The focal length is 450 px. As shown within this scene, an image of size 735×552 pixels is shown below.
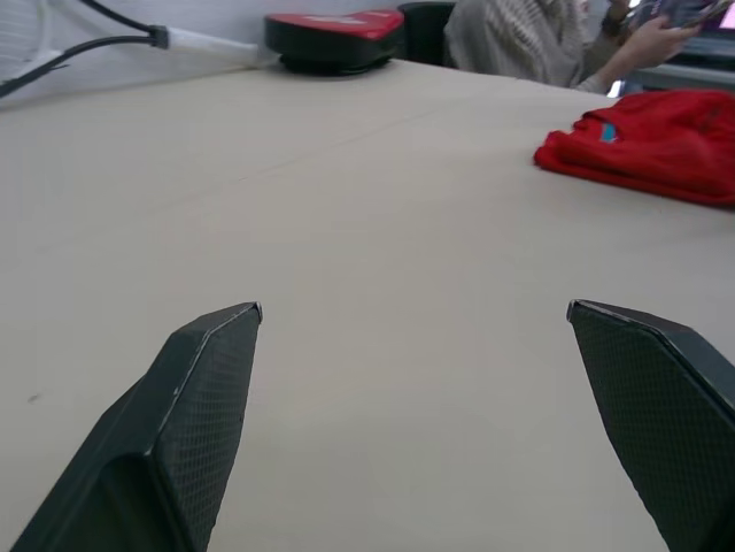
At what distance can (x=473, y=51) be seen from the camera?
3.294 feet

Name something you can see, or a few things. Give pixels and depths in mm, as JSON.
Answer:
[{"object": "seated person", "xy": [540, 39], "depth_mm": 956}]

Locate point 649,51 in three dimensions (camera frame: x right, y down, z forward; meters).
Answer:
(0.603, -0.480, 0.953)

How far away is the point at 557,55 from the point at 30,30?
95.0 centimetres

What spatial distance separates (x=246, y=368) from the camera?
9.1cm

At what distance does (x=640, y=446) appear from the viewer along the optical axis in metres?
0.076

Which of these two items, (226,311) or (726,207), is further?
(726,207)

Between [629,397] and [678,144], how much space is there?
38.8 cm

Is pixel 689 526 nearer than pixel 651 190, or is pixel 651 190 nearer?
pixel 689 526

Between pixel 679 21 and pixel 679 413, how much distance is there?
1.246 m

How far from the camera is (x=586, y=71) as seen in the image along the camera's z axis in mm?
1058

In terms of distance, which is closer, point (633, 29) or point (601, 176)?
point (601, 176)

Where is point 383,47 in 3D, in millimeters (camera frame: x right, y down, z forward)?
(24, -354, 698)

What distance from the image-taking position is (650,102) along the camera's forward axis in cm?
47.6

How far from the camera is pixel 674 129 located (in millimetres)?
423

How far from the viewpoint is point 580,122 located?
0.474 metres

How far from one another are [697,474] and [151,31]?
0.671 metres

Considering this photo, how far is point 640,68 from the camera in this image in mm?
978
